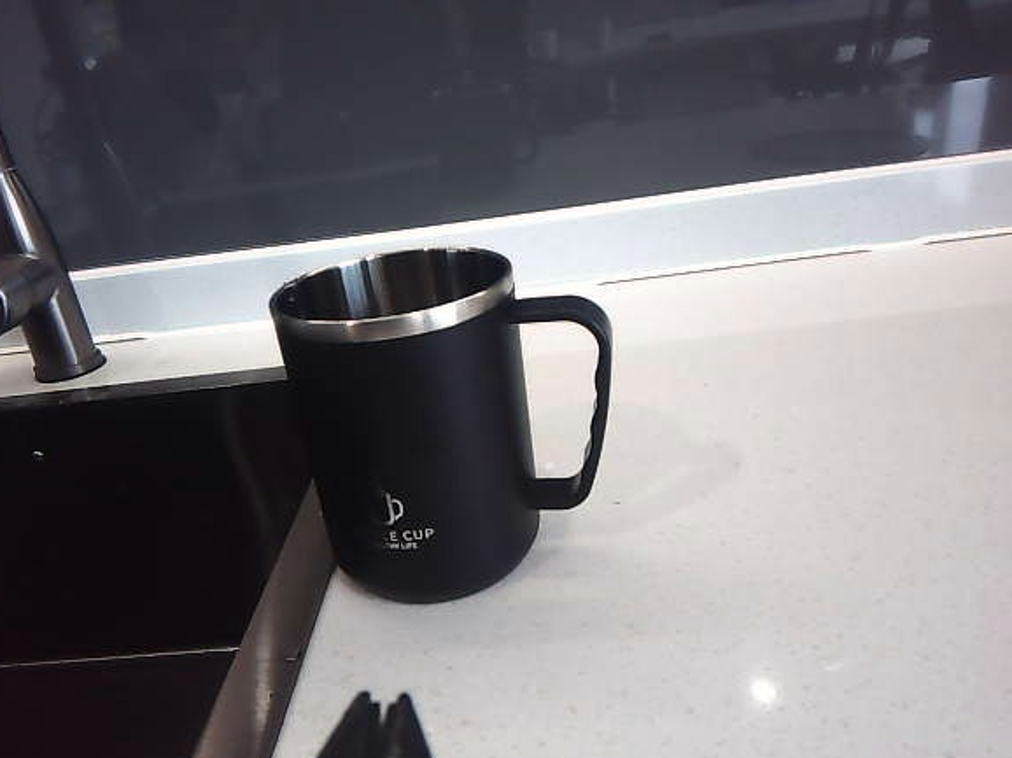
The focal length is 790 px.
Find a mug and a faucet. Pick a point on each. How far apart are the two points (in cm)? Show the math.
Mug: pixel (400, 342), depth ≈ 23.4 cm
Faucet: pixel (25, 287), depth ≈ 51.8 cm
Difference in the image plane ≈ 27.2 cm
Depth difference = 51.8 − 23.4 = 28.4 cm
Total distance = √(difference in the image plane² + depth difference²) = √(27.2² + 28.4²) = 39.3 cm
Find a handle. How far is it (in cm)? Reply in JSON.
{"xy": [550, 494], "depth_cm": 29.3}
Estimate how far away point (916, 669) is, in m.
0.229
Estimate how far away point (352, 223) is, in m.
0.605
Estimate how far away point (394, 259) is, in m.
0.303
